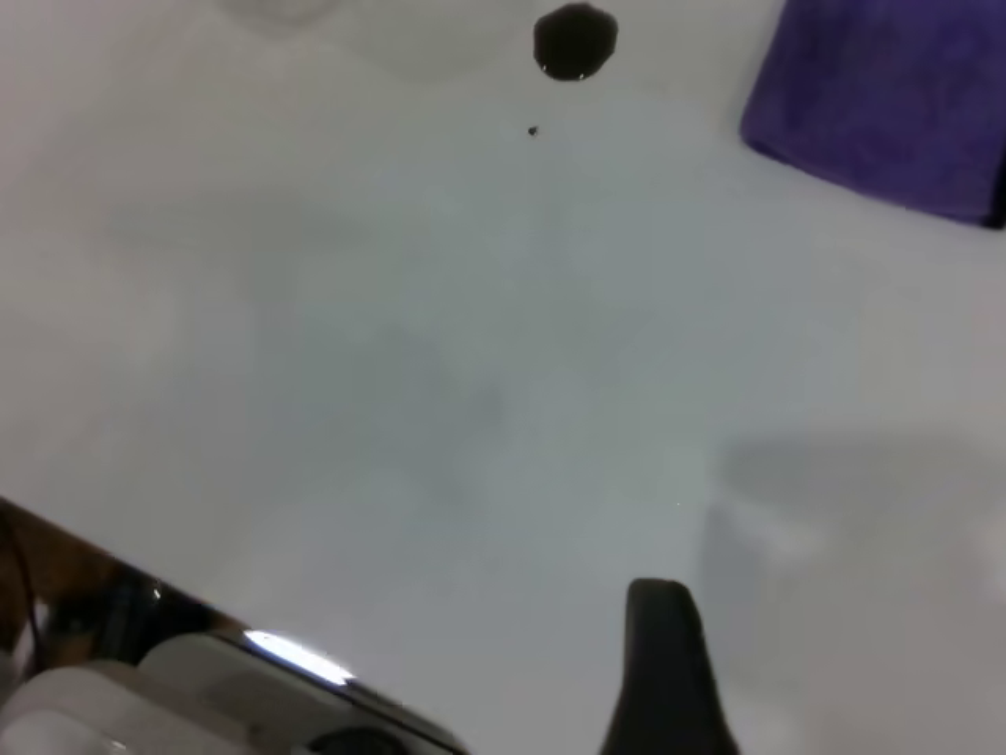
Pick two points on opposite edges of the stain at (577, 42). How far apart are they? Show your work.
Actual size ~ 3.5 cm
Edge pixels: (533, 42), (615, 42)
Apparent size = 615 - 533 = 82 px
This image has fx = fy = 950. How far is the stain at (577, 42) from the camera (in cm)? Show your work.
Depth = focal length * actual size / apparent size = 950 * 3.5 / 82 = 40.5 cm
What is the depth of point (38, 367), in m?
0.45
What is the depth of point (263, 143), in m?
0.44
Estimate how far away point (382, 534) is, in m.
0.41
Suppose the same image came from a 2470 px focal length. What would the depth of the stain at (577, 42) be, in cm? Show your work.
Depth = focal length * actual size / apparent size = 2470 * 3.5 / 82 = 105.4 cm
